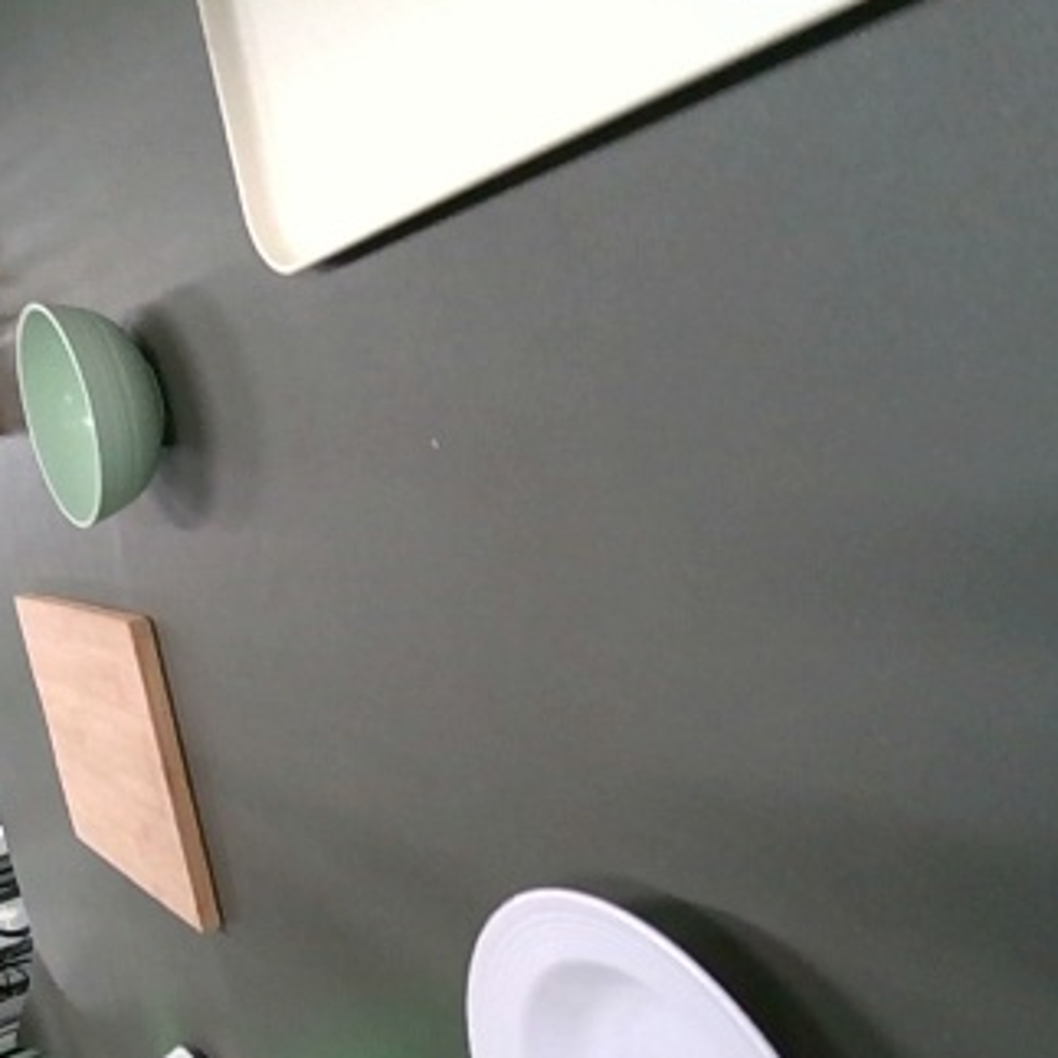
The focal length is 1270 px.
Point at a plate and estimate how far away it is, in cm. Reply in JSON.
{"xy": [597, 1017], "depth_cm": 50.4}
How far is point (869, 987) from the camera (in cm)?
38.9
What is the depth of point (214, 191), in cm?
62.2
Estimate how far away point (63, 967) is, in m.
1.566
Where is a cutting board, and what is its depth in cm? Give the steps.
Position in the image: (93, 656)
Edges: (82, 603), (149, 893)
Size in the image = √((149 − 82)² + (893 − 603)²) = 298 px
Actual size ≈ 24.5 cm
Depth = focal length × actual size ÷ size in the image = 1270 × 24.5 ÷ 298 = 104.4 cm
